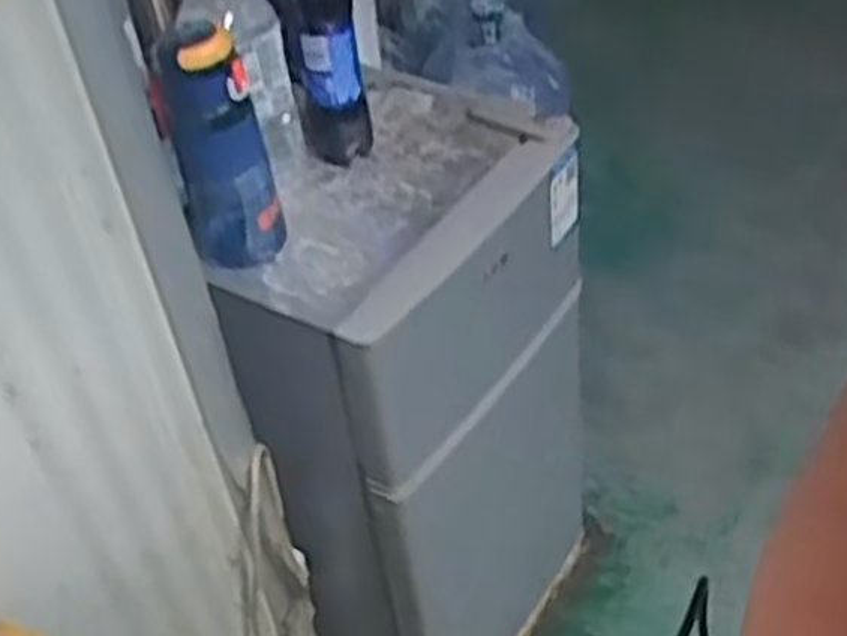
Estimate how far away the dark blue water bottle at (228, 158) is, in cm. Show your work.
Edge pixels: (185, 21), (247, 269)
Actual span ~ 22.9 cm
Span in the image = sqrt((247 - 185)**2 + (269 - 21)**2) = 256 px
Focal length ~ 1180 px
Depth = focal length * actual span / span in the image = 1180 * 22.9 / 256 = 105.6 cm
